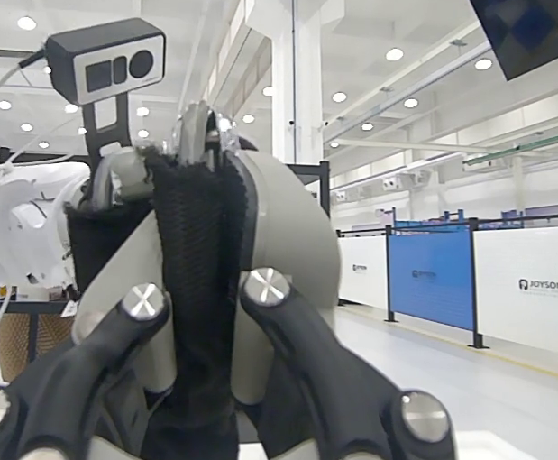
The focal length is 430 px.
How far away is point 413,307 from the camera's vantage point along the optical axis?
465.1 cm

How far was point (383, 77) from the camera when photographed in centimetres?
604.6

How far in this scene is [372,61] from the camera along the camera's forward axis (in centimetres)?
576.4

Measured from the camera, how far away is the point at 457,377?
3047 millimetres

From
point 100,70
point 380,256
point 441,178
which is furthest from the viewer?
point 441,178

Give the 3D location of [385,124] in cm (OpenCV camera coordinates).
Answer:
(143.1, -144.7, 616.5)

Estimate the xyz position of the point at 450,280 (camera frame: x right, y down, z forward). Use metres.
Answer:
(1.518, 0.470, 4.196)

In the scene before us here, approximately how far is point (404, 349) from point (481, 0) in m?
2.85

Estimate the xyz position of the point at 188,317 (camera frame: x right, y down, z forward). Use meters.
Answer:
(-0.025, 0.023, 0.114)

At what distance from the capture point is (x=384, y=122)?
6180 mm

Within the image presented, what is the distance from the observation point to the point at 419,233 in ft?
14.98

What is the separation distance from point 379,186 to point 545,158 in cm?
193.0

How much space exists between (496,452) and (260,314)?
0.58m

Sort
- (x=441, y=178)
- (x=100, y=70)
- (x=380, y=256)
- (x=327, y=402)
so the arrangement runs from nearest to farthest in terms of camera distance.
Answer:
(x=327, y=402), (x=100, y=70), (x=380, y=256), (x=441, y=178)

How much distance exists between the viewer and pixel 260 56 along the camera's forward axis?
543.2 cm

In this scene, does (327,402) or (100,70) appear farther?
(100,70)

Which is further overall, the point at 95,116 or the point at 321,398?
the point at 95,116

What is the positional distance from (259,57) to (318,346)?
5.86 metres

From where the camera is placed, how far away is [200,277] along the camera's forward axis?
11.2 centimetres

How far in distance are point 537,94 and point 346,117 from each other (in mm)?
2373

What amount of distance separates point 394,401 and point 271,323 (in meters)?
0.03

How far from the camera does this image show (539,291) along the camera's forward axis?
11.160 ft
